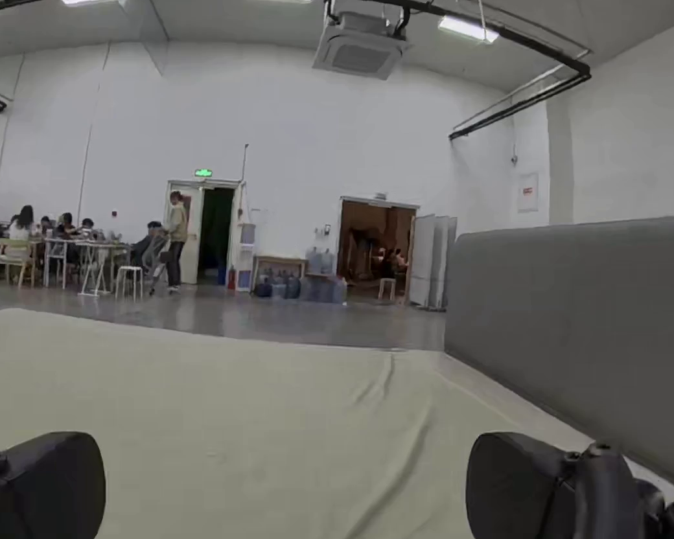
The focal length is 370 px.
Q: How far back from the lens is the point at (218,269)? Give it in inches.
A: I'd estimate 293.0 inches.
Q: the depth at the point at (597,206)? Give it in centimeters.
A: It's 638.6 centimeters away.
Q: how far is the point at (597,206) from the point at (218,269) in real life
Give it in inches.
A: It comes to 316.8 inches.
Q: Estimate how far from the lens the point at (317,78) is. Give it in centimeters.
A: I'd estimate 723.7 centimeters.
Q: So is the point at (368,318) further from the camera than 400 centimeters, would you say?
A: yes
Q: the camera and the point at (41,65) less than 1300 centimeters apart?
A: yes
